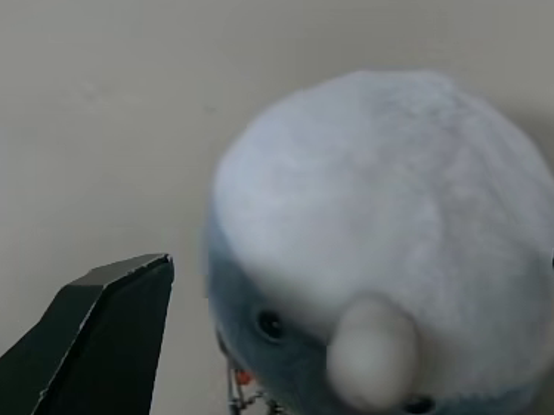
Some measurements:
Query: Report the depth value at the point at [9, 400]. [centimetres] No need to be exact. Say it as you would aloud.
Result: six centimetres
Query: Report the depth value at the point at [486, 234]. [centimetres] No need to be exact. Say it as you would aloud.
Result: ten centimetres
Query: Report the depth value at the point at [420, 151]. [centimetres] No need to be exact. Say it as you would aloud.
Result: eleven centimetres
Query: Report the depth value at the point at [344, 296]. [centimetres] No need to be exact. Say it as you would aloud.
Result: nine centimetres
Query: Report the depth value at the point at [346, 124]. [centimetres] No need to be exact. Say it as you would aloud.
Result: eleven centimetres
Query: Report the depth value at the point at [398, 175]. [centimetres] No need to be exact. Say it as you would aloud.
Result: ten centimetres
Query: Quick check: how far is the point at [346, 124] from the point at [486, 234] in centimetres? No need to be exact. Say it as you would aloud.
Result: three centimetres
